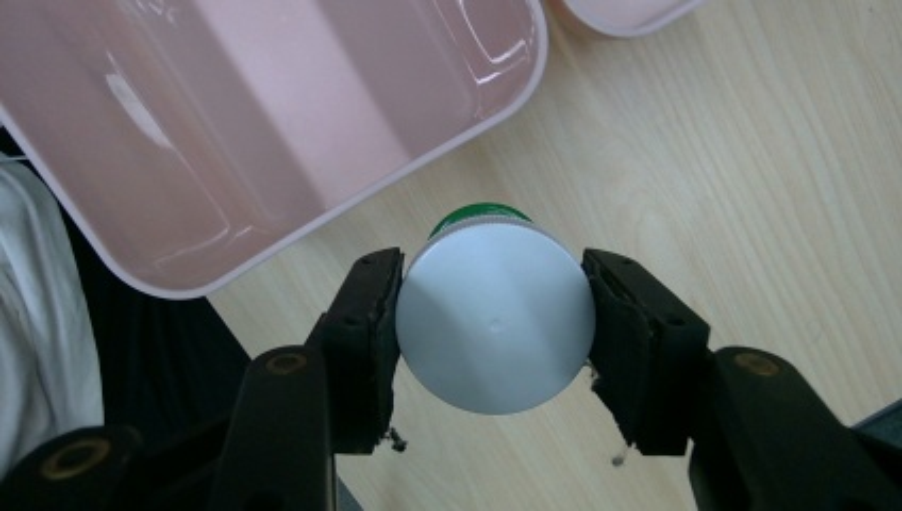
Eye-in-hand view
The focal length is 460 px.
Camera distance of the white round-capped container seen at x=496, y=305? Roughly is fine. 8 centimetres.
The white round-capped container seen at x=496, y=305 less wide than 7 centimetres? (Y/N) Y.
